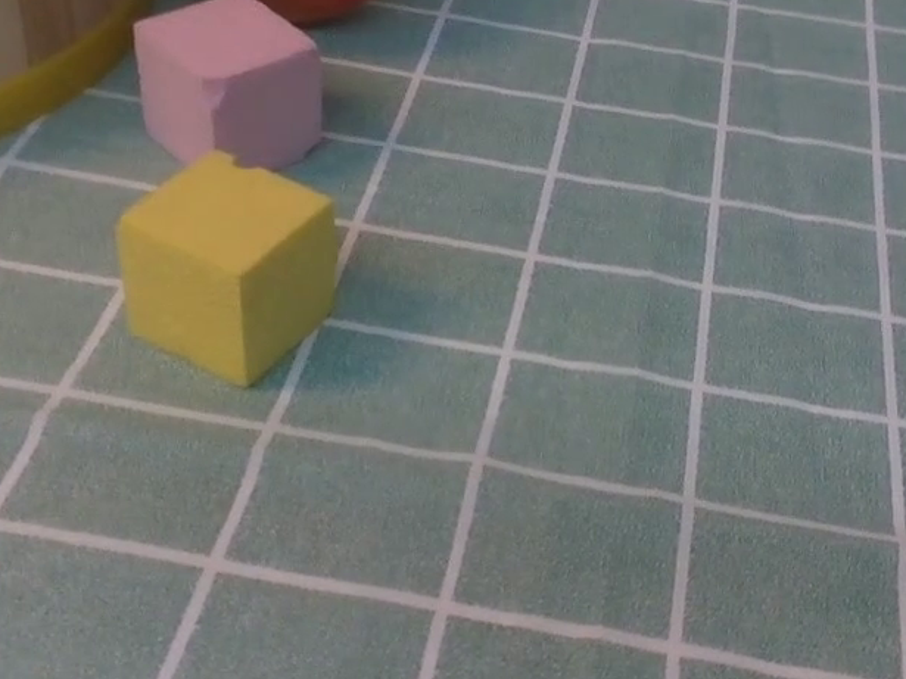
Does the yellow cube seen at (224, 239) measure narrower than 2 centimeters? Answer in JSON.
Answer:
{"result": false}
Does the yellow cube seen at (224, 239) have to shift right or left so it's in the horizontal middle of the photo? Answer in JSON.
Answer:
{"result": "right"}
